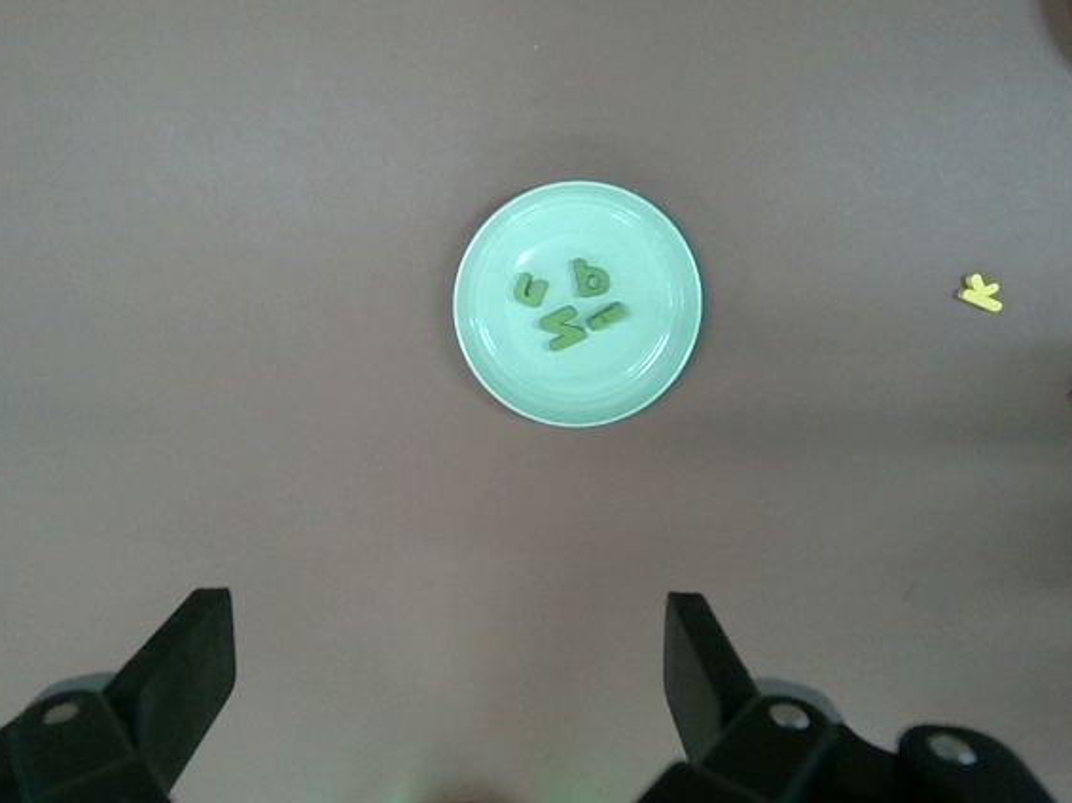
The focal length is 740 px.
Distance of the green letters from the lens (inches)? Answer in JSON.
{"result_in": 24.3}
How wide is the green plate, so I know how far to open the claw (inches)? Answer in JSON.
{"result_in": 7.8}
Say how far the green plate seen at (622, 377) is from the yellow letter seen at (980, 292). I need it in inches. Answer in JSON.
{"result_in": 11.7}
